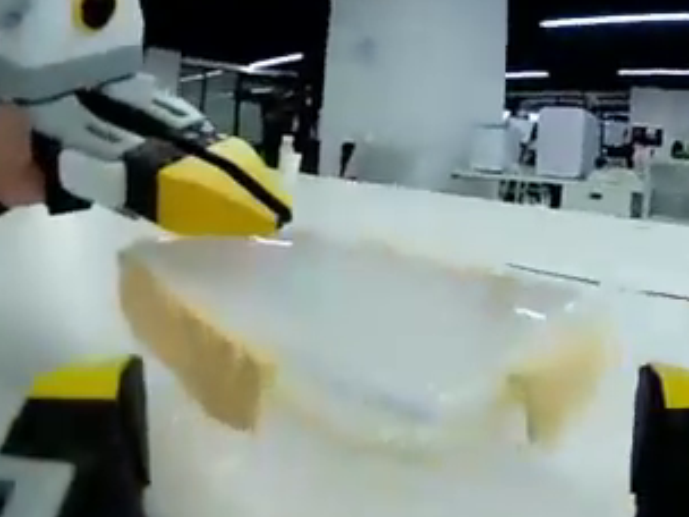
Operator: Which is closer to the camera if you compare the spot at (189, 420) and the spot at (524, 100)?
Robot: The spot at (189, 420).
Operator: Range to the spot at (375, 509)?
Robot: 0.17 m.
Operator: Estimate the camera's range to the spot at (583, 166).
Robot: 2.38 m.
Operator: Between the spot at (583, 166) and the spot at (189, 420), what's the distance?
Robot: 2.64 m.
Operator: In this picture, how far from the camera is the spot at (164, 316)?
Robot: 0.15 m.
Operator: Which of the spot at (436, 80) or the spot at (624, 123) is the shorter distance from the camera?
Robot: The spot at (436, 80).
